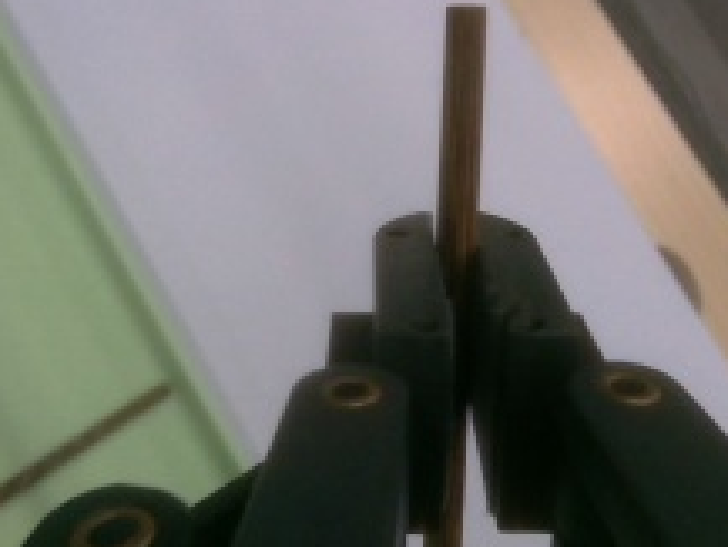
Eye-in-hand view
Question: Estimate the distance from the camera to the point at (152, 283).
1. 23.6 cm
2. 48.2 cm
Answer: 1. 23.6 cm

Question: What's nearer the camera in this picture, the point at (488, 541) or the point at (327, 21)?
1. the point at (327, 21)
2. the point at (488, 541)
Answer: 2. the point at (488, 541)

Question: What distance is there between the point at (521, 541) and the point at (213, 28)?
1. 22.4 cm
2. 37.0 cm
Answer: 1. 22.4 cm

